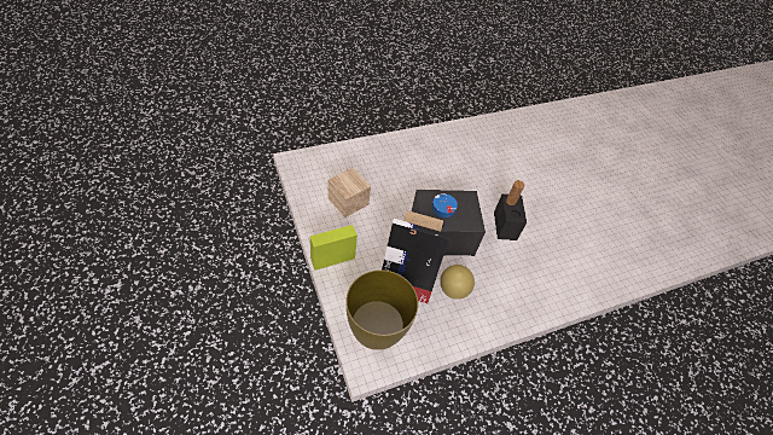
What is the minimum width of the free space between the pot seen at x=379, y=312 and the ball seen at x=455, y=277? 7 cm
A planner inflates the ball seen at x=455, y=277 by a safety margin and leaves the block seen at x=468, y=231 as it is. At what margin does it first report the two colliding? 4 cm
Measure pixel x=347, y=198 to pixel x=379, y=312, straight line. 22 cm
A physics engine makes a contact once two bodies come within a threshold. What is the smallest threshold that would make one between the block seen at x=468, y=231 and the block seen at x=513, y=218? 5 cm
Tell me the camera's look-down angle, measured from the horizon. 52°
